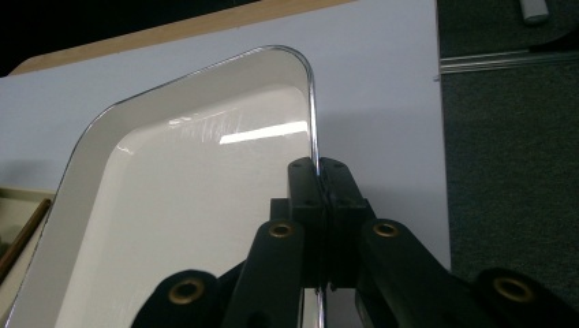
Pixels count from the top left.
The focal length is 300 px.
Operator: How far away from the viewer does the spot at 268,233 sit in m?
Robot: About 0.070 m
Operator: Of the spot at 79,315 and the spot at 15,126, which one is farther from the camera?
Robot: The spot at 15,126
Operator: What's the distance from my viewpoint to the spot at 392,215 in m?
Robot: About 0.151 m
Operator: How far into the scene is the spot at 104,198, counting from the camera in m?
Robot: About 0.226 m
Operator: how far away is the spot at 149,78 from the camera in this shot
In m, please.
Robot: About 0.336 m
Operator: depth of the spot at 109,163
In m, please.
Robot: About 0.239 m
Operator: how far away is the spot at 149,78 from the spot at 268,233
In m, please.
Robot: About 0.328 m
